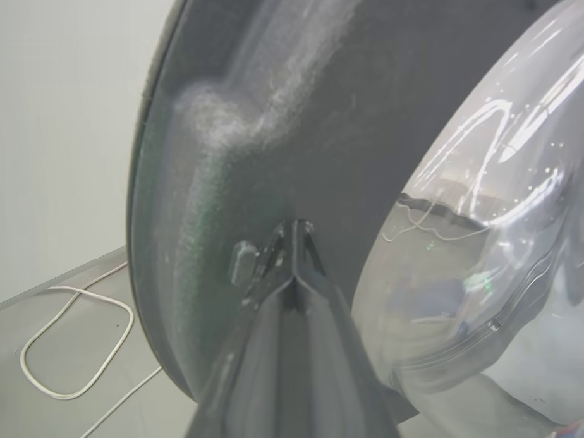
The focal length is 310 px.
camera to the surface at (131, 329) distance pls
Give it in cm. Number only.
71
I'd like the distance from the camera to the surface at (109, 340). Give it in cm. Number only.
69
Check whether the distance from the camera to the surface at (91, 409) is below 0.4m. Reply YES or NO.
NO
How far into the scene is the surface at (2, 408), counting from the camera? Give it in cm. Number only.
55
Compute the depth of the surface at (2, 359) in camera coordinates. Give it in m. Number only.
0.63
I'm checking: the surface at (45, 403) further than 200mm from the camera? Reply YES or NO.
YES
